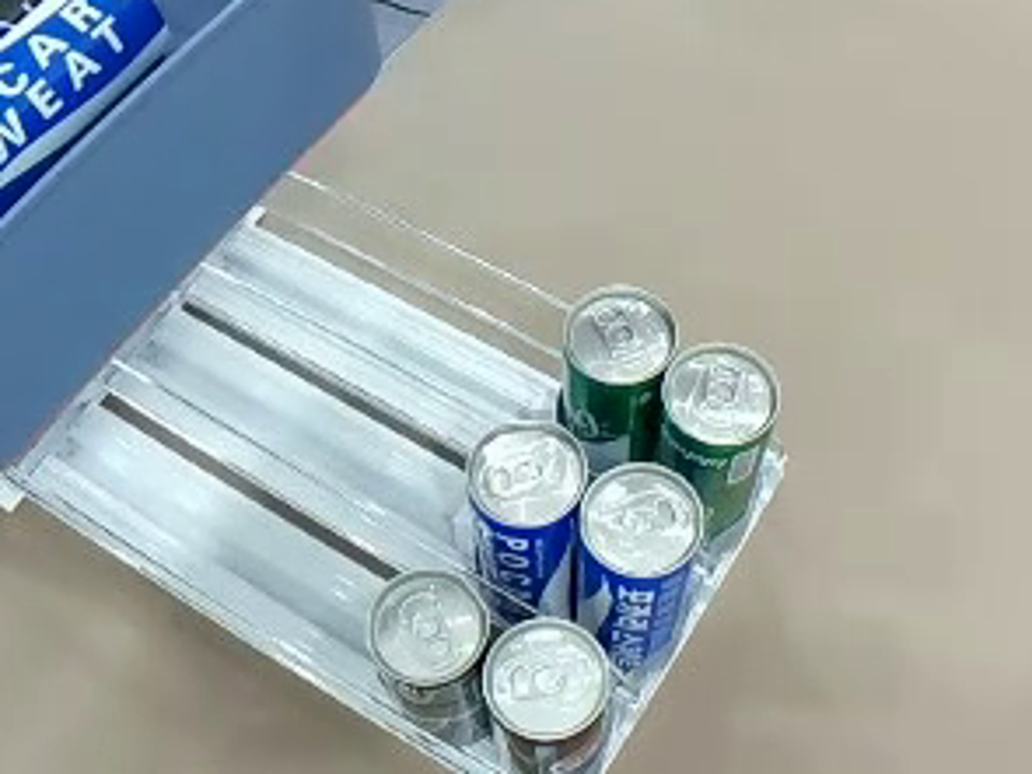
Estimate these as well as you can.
To grasp the blue can near (638, 513), the gripper must open about 4.6 cm.
